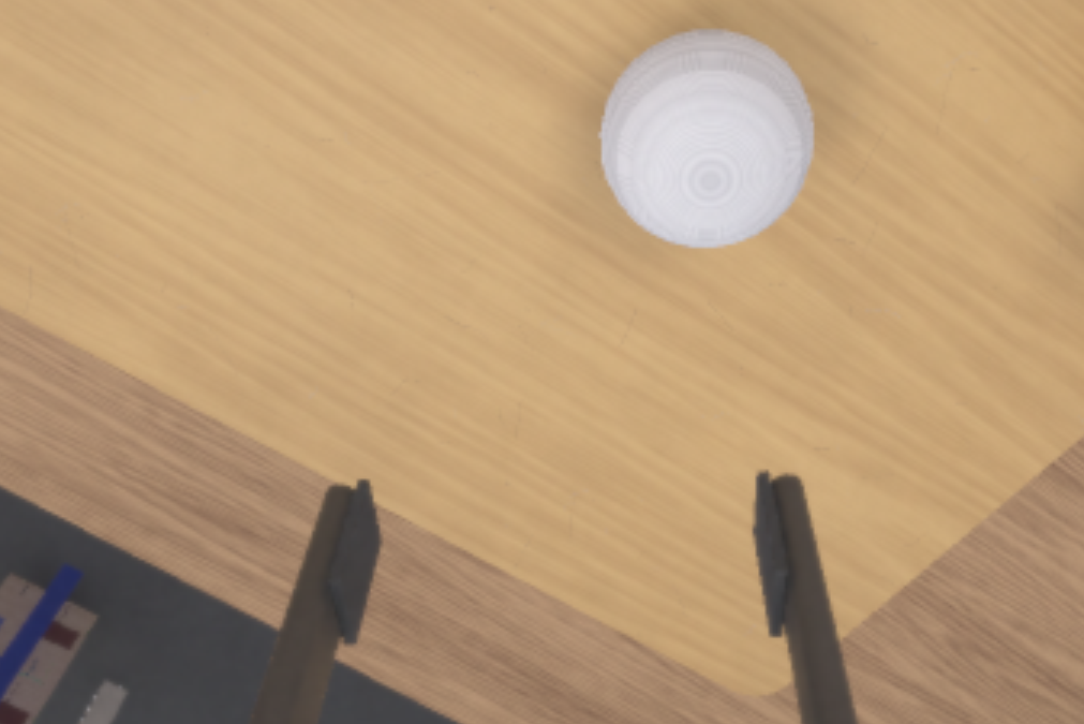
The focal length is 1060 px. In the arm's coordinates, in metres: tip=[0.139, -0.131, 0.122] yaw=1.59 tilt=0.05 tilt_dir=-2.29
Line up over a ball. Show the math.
Ball: at (706, 139)
Going straight down, the gripper lands at: (604, 164)
Offset right in the picture ≈ 0.025 m
Offset up in the picture ≈ 0.014 m
Picture right, in the arm's axes = (cos(yaw), sin(yaw)) = (cos(1.59), sin(1.59)) = (-0.019, 1.000)
Picture up, in the arm's axes = (-sin(yaw), cos(yaw)) = (-1.000, -0.019)
Move = offset right * picture right + offset up * picture up = 0.025 * (-0.019, 1.000) + 0.014 * (-1.000, -0.019) = (-0.014, 0.025) m
Goal = tip + move = (0.139, -0.131) + (-0.014, 0.025) = (0.125, -0.106) m
Length of the move = sqrt((-0.014)^2 + 0.025^2) = 0.029 m
Already lined up (within 0.02 m)? 0.029 >= 0.02, so no
